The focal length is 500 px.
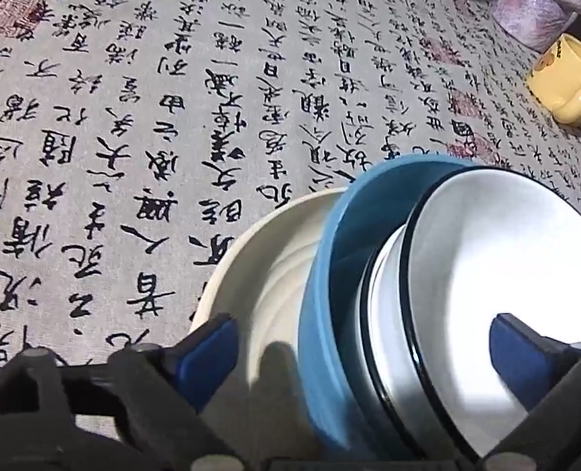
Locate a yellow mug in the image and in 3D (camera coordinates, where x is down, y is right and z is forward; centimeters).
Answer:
[569, 78], at (-17.9, 31.7, 49.1)

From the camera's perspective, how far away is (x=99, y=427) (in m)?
0.166

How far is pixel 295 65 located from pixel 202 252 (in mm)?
187

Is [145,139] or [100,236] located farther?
[145,139]

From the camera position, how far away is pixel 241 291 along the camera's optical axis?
0.197m

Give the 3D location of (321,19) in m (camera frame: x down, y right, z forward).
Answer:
(-0.195, 0.024, 0.424)

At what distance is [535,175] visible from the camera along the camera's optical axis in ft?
1.372

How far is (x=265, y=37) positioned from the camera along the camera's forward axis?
368 mm

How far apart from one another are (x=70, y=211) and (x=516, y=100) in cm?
47.3

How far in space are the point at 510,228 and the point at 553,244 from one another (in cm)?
1.9

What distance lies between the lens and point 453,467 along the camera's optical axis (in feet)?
0.194

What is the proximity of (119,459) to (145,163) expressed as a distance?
0.209 metres

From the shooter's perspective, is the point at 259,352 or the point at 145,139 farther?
the point at 145,139

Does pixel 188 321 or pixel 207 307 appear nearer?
pixel 207 307

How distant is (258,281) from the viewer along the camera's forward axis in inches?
8.18

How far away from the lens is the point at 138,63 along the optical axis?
0.968ft

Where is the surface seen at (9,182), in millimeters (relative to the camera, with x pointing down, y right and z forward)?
(-22, -135, 212)

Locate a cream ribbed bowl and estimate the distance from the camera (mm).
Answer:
(268, 262), 212 mm

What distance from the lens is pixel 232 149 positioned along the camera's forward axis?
0.286m

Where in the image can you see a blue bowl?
(328, 283)
